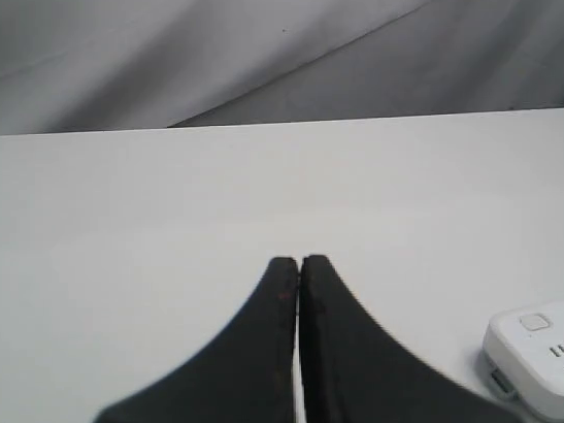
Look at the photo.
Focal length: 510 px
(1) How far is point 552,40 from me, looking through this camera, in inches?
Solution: That's 39.9 in.
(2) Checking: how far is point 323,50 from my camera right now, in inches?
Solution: Around 35.5 in.
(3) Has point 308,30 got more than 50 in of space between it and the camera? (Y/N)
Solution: N
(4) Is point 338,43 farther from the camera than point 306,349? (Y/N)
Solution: Y
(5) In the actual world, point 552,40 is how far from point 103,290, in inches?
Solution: 39.6 in
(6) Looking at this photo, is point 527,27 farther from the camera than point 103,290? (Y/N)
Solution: Y
